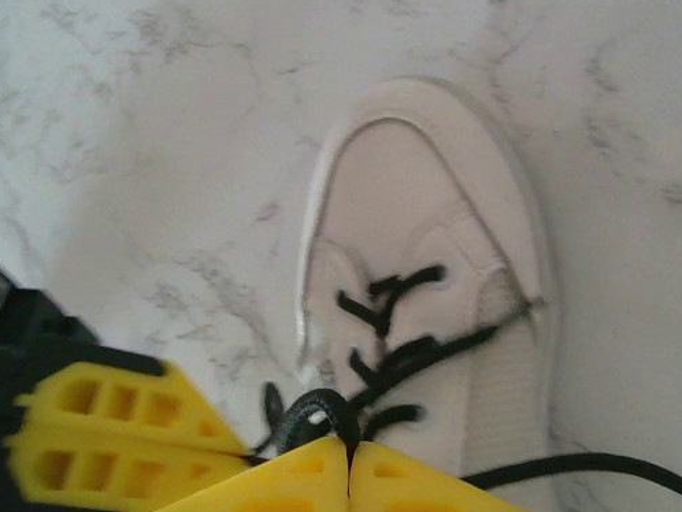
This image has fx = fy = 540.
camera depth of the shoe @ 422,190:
15.9 centimetres
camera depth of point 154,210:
31.3 centimetres
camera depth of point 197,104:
30.6 centimetres
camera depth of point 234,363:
25.7 centimetres
